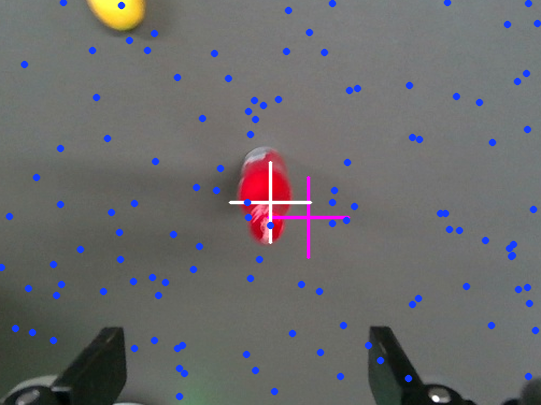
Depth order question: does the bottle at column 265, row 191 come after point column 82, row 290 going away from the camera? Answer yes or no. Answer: No.
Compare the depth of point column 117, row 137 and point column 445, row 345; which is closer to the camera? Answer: Point column 117, row 137.
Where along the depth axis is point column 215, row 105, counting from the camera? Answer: 465 mm.
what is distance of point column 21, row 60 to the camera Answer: 438 mm.
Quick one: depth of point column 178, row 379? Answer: 590 mm.
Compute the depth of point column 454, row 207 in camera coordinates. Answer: 522 mm.
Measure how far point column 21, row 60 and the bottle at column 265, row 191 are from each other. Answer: 310 mm.
